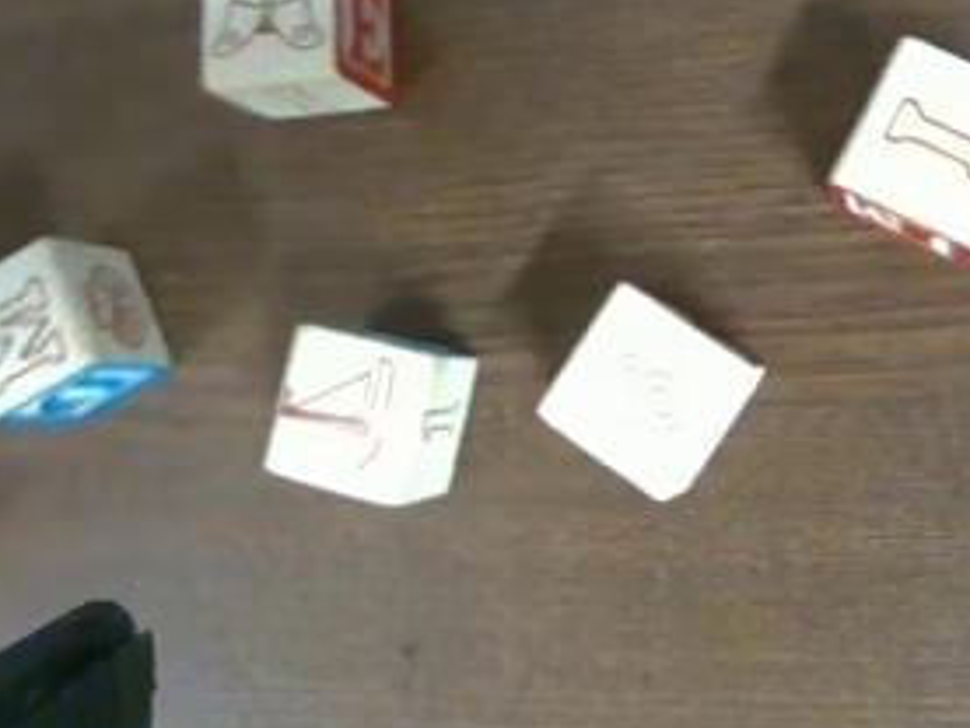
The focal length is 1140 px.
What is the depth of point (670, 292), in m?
0.25
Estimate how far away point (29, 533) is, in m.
0.27
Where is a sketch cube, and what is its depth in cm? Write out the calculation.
Location: (299, 5)
Edge pixels: (204, 29), (393, 29)
Apparent size = 393 − 204 = 189 px
Actual size ≈ 4.0 cm
Distance from the camera = focal length × actual size / apparent size = 1140 × 4.0 / 189 = 24.1 cm
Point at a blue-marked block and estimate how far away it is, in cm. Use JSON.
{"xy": [103, 383], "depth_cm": 25.5}
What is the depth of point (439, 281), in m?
0.26
